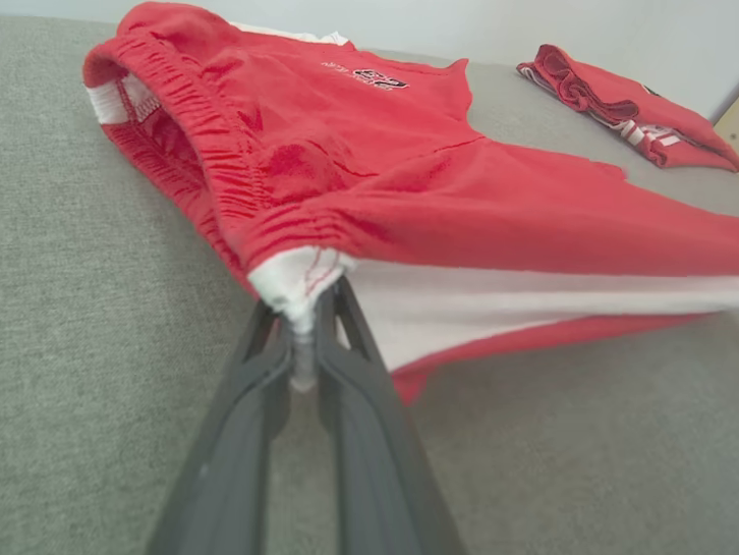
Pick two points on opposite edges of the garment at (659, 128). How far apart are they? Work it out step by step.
Real size ~ 21.6 cm
Opposite edges: (537, 55), (727, 169)
Apparent size = sqrt((727 - 537)**2 + (169 - 55)**2) = 222 px
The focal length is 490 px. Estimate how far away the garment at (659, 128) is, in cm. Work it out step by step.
Depth = focal length * real size / apparent size = 490 * 21.6 / 222 = 47.7 cm
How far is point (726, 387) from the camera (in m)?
0.240
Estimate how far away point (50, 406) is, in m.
0.140
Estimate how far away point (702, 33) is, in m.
0.921
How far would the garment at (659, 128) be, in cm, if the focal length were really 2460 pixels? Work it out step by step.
Depth = focal length * real size / apparent size = 2460 * 21.6 / 222 = 239.4 cm
